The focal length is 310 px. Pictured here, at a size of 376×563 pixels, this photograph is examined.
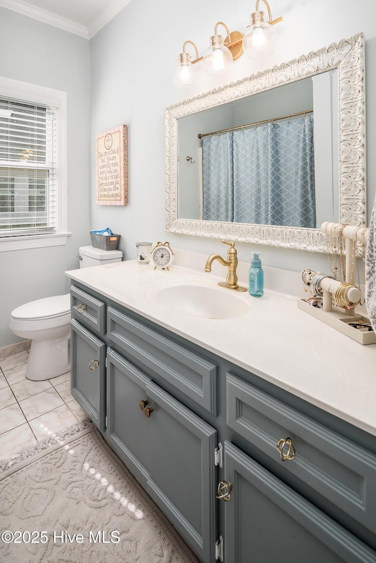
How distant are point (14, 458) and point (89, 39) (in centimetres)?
319

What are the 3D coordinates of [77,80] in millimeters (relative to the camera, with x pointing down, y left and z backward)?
(-1726, 946, -2670)

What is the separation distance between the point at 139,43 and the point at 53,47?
36.0 inches

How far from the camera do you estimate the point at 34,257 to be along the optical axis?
2.63 m

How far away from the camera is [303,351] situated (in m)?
0.83

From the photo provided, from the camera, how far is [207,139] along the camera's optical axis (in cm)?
163

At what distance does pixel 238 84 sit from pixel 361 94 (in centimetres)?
59

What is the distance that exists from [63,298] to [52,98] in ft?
5.38

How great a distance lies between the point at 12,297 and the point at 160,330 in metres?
1.98

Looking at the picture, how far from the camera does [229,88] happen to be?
4.88 ft

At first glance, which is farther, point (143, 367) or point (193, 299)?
point (193, 299)

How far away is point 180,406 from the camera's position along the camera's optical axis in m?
1.03

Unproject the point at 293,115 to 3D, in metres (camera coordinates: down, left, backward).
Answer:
(-0.68, -0.43, -1.27)

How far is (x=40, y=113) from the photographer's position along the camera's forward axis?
2557 mm

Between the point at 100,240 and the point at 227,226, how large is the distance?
1.29 m

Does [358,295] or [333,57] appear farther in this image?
[333,57]

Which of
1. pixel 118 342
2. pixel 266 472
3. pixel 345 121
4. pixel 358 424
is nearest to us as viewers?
pixel 358 424

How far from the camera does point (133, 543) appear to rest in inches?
46.0

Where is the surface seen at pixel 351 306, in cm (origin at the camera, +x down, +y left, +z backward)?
(8, -51, -97)

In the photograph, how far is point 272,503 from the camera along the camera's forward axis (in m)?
0.77

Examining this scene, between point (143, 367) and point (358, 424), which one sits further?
point (143, 367)

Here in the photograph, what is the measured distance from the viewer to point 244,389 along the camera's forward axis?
0.80 meters

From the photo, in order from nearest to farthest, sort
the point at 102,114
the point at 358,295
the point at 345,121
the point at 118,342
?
the point at 358,295 → the point at 345,121 → the point at 118,342 → the point at 102,114
